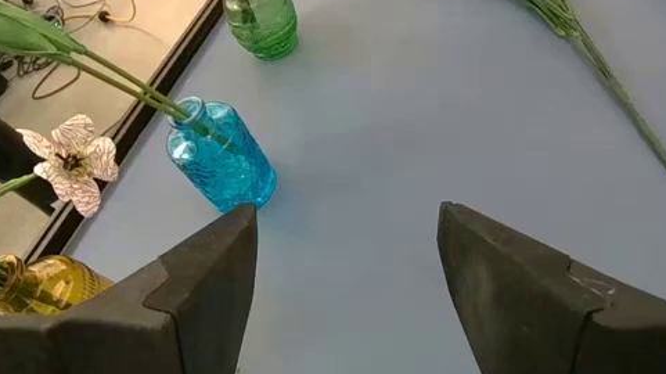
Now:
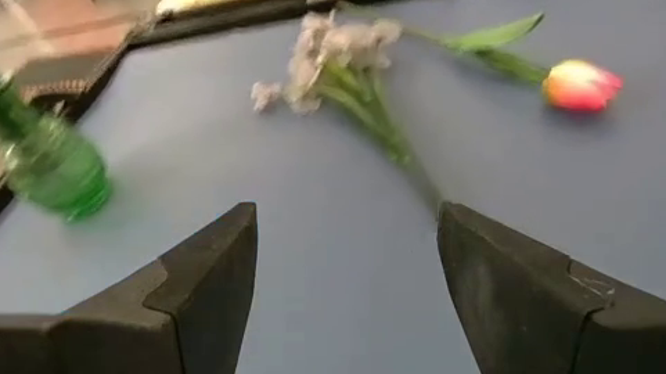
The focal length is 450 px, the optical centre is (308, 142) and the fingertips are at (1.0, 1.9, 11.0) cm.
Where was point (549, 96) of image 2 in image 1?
out of view
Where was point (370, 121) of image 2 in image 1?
[543, 1]
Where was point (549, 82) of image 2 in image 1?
out of view
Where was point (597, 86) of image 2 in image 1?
out of view
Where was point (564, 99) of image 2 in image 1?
out of view
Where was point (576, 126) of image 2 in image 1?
out of view
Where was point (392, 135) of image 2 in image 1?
[565, 15]
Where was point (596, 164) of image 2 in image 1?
out of view
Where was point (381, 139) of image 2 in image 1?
[551, 17]
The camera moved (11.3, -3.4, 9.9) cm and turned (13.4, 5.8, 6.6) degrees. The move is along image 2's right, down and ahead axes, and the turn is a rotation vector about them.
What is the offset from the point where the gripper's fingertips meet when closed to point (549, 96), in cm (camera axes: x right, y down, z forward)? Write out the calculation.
In image 1: out of view, so can't triangulate
Estimated depth ≈ 31.6 cm
Right of the camera = (x - centre x) × depth / focal length = (549 - 308) × 31.6 / 450 = 16.9 cm
Down from the camera = (y - centre y) × depth / focal length = (96 - 142) × 31.6 / 450 = -3.2 cm
From the fingertips = (right, down, depth) - fingertips = (16.9, -3.2, 31.6) - (1.0, 1.9, 11.0) = (15.9, -5.1, 20.6) cm
Between the fingers? no
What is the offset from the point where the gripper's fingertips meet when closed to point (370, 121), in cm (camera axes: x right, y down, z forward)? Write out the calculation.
In image 1: (543, 1)
Lens distortion: small
Without the rotation = (543, 1) rotated by (-13.4, -5.8, -6.6) degrees = (468, 93)
Disparity in x = 468 - 370 = 98 px
Pixels from centre = 468 - 308 = 160 px
Depth = (focal length × move right - pixels from centre × move ahead) / disparity = (450 × 11.3 - 160 × 9.9) / 98 = (5085 - 1584) / 98 = 3501 / 98 = 35.7 cm
Right of the camera = (x - centre x) × depth / focal length = (370 - 308) × 35.7 / 450 = 4.9 cm
Down from the camera = (y - centre y) × depth / focal length = (121 - 142) × 35.7 / 450 = -1.7 cm
From the fingertips = (right, down, depth) - fingertips = (4.9, -1.7, 35.7) - (1.0, 1.9, 11.0) = (3.9, -3.6, 24.7) cm
Between the fingers? no
